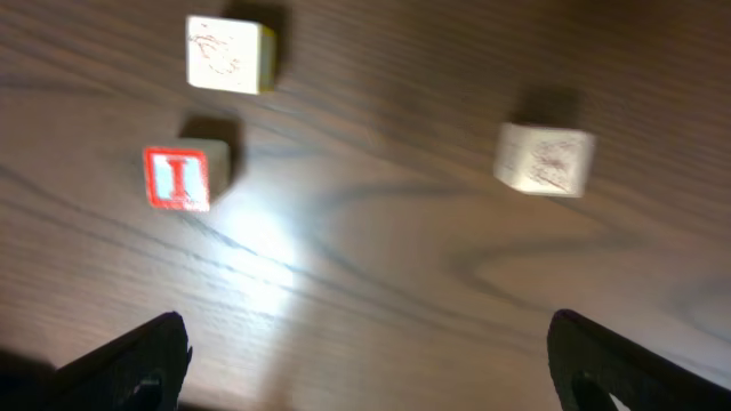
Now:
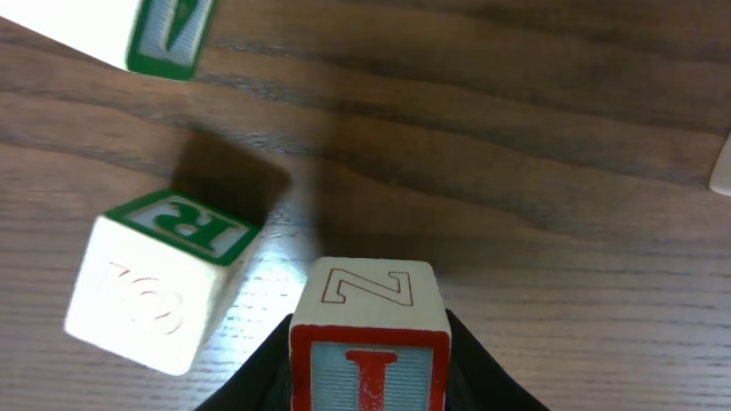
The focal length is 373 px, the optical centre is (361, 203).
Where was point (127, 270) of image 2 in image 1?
out of view
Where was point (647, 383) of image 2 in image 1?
out of view
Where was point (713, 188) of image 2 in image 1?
out of view
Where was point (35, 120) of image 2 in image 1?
out of view
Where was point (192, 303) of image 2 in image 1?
out of view
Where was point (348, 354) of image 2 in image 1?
moved
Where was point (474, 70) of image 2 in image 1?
out of view
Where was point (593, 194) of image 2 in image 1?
out of view
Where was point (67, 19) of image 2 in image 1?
out of view
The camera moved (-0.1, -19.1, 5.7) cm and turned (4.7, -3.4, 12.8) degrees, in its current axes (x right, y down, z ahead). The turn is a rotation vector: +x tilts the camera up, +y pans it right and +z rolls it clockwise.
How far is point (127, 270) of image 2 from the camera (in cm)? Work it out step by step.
Match in image 1: out of view, so can't triangulate
Estimated depth ≈ 7.8 cm
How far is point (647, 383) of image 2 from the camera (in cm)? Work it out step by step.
Match in image 1: out of view, so can't triangulate
Estimated depth ≈ 11.9 cm
